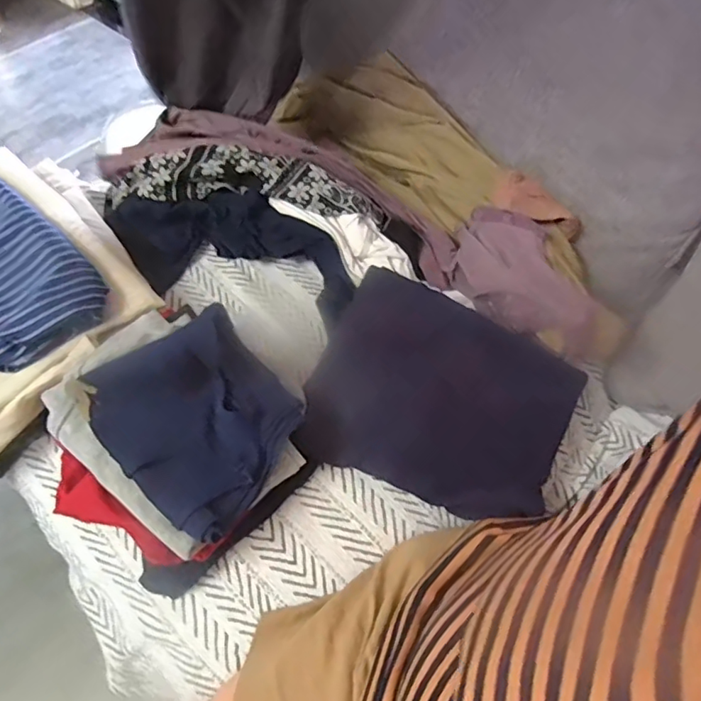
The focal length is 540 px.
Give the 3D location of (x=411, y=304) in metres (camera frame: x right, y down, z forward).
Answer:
(0.064, -0.047, 0.561)

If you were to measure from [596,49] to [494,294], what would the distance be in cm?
25.0

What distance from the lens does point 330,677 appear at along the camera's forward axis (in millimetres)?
415

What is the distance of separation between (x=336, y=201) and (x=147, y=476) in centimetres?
36.0

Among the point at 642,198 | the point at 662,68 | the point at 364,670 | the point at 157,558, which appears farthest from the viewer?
the point at 642,198

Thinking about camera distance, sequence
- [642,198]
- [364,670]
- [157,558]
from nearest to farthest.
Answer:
1. [364,670]
2. [157,558]
3. [642,198]

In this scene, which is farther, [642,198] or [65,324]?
[642,198]

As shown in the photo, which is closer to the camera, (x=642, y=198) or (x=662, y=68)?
(x=662, y=68)

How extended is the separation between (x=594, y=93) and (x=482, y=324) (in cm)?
25.7

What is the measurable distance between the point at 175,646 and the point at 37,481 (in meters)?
0.22

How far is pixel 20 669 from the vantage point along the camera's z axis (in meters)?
0.75

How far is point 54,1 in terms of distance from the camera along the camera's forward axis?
5.853 ft

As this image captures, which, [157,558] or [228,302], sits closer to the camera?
[157,558]

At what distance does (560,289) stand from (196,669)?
48.7cm

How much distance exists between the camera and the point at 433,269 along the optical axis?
2.034 ft

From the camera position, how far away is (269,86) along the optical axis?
1.910ft

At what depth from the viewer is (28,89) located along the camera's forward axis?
4.928 ft

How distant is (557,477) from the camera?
0.60 meters

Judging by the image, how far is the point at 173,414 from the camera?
46.7 cm

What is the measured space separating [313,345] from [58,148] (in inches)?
45.18

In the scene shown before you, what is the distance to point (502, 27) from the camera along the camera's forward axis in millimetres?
547

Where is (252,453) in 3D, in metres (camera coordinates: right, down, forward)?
(-0.083, 0.087, 0.460)

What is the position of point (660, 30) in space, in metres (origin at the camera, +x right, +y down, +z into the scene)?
(0.275, -0.284, 0.482)
